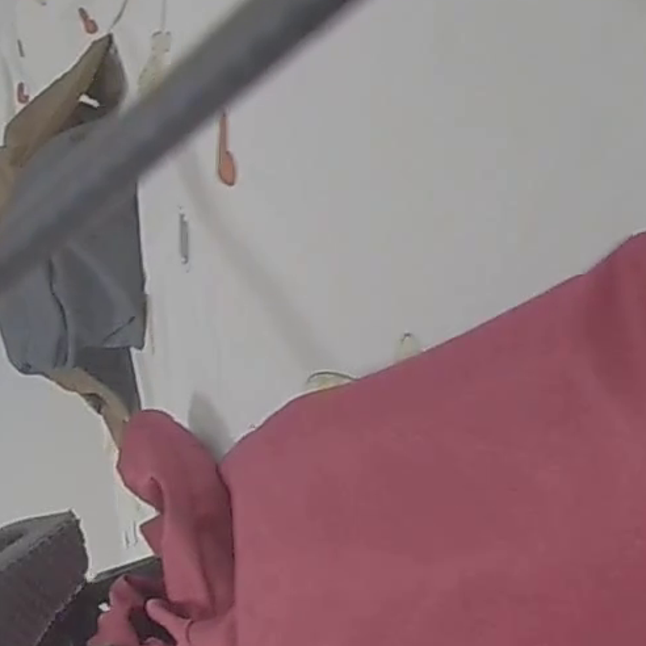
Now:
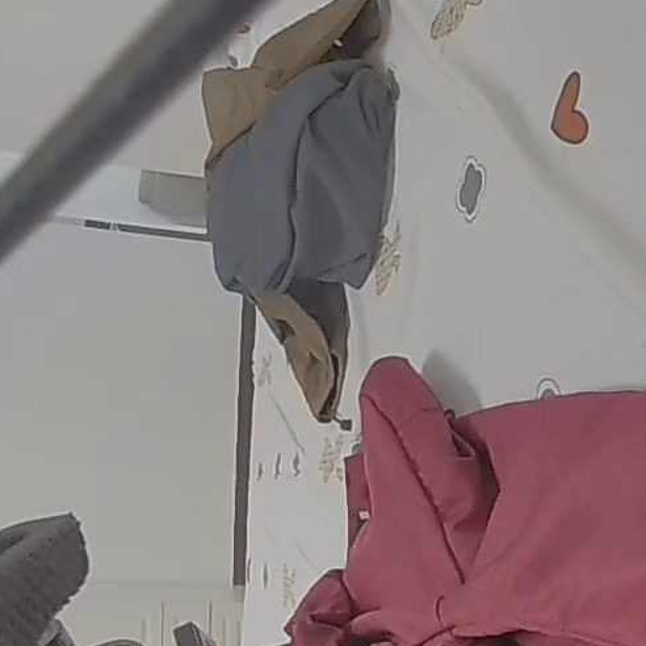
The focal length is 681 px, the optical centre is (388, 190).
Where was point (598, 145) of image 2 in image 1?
[244, 185]
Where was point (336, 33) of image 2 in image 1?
[81, 96]
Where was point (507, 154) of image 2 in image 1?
[191, 203]
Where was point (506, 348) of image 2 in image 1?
[233, 386]
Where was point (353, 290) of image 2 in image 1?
[137, 351]
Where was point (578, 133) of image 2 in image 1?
[231, 174]
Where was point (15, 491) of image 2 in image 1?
out of view
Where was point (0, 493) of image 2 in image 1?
out of view
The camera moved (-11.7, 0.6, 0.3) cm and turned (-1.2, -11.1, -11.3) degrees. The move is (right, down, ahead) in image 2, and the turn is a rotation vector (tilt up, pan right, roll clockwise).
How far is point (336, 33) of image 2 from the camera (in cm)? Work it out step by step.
Same point in image 1: (81, 96)
Lens distortion: too large to triangulate
Depth by eye ≈ 75.2 cm
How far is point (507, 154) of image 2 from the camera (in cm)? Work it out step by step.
Same point in image 1: (191, 203)
Lens distortion: small
Without the rotation = (191, 203) rotated by (1.2, 11.1, 11.3) degrees = (330, 164)
Disparity in x = 330 - 507 = -177 px
Pixels from centre = 330 - 388 = -58 px
Depth = (focal length × move right - pixels from centre × move ahead) / disparity = (681 × (-11.7) - (-58) × 0.3) / (-177) = (-7967.7 - (-17.4)) / (-177) = -7950.3 / (-177) = 44.9 cm
